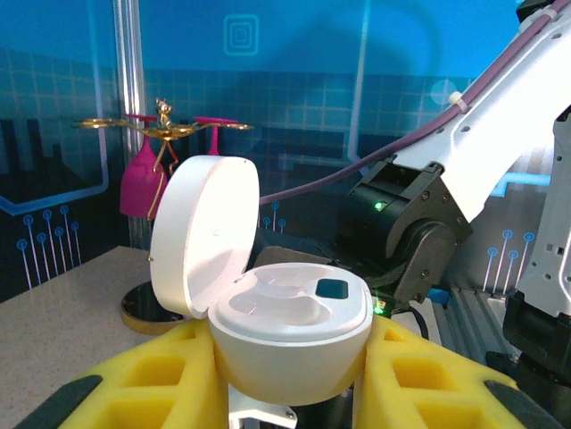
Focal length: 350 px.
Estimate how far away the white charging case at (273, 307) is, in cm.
7.7
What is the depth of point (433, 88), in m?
0.629
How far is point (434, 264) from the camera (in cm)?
21.9
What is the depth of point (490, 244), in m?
0.664
